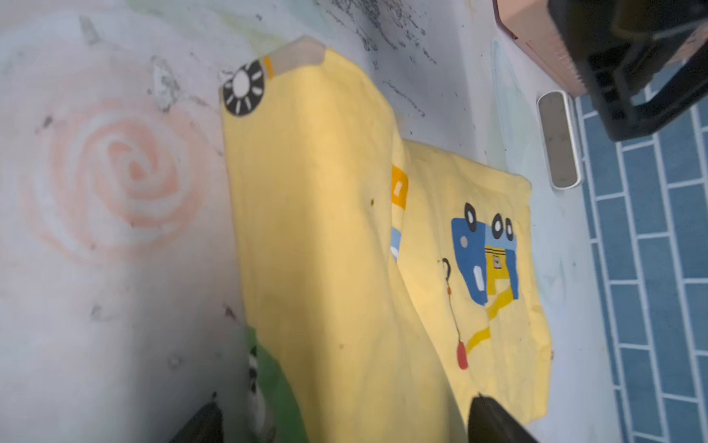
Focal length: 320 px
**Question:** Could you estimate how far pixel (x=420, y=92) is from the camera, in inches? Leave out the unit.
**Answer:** 8.5

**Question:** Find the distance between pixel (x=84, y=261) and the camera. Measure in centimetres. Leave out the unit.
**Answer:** 8.1

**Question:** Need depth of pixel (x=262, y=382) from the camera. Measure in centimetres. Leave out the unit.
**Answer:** 9.0

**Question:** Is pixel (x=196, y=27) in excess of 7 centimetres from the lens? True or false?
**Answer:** true

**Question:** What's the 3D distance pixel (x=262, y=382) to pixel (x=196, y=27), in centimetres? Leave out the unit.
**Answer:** 11.2

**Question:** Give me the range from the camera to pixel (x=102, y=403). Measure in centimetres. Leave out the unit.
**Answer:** 8.0

